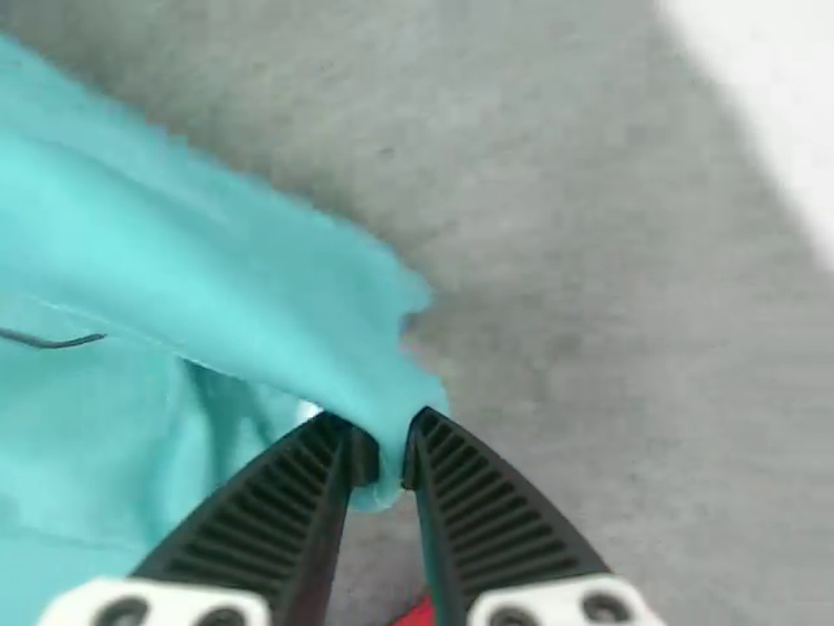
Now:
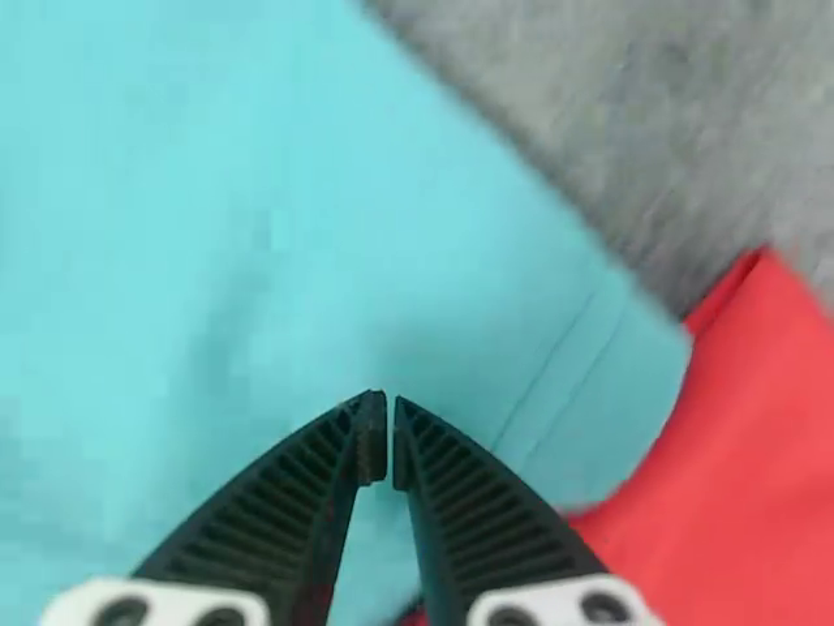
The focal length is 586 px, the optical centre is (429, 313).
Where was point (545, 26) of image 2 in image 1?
[443, 381]
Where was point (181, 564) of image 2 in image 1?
on the gripper
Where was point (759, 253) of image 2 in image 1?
hidden
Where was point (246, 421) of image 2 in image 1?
hidden
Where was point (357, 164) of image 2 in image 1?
hidden
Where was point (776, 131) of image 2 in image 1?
[557, 456]
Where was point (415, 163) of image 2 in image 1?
hidden
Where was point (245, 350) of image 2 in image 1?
hidden
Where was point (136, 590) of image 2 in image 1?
on the gripper
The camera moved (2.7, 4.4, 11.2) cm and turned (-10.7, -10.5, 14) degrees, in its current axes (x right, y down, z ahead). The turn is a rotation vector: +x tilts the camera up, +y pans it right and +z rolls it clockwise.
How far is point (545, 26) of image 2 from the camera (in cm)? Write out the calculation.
Match in image 1: (443, 381)
Lens distortion: small
With the camera's turn undone = (443, 381) rotated by (10.7, 10.5, -14) degrees = (554, 253)
Parallax in y = 253 − 26 = 227 px
Pixels from centre = 253 − 313 = -60 px
Depth = (focal length × move down − pixels from centre × move ahead) / parallax = (586 × 4.4 − (-60) × 11.2) / 227 = (2578.4 − (-672)) / 227 = 3250.4 / 227 = 14.3 cm
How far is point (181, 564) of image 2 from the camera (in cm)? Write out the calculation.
Match in image 1: it moves with the camera, so can't triangulate
Depth by eye ≈ 8.1 cm
